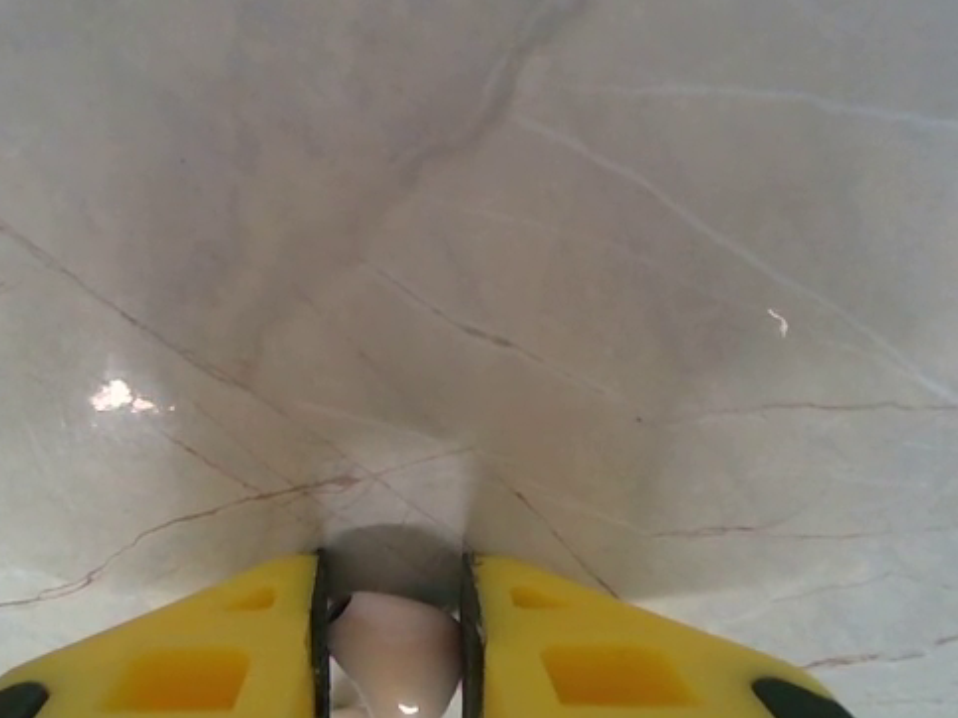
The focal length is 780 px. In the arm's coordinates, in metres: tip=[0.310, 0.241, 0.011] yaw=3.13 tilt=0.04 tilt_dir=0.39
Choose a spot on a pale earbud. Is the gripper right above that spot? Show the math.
Pale earbud: at (397, 647)
Where the gripper would land: (393, 598)
Error right in the image ≈ 0.000 m
Error up in the image ≈ -0.001 m
Image right, in the arm's axes = (cos(yaw), sin(yaw)) = (cos(3.13), sin(3.13)) = (-1.000, 0.012)
Image up, in the arm's axes = (-sin(yaw), cos(yaw)) = (-0.012, -1.000)
Move = error right · image right + error up · image up = 0.000 · (-1.000, 0.012) + (-0.001) · (-0.012, -1.000) = (0.000, 0.001) m
Target = tip + move = (0.310, 0.241) + (0.000, 0.001) = (0.310, 0.242) m
Length of the move = √(0.000² + 0.001²) = 0.001 m
Lined up (within 0.02 m)? 0.001 < 0.02, so yes
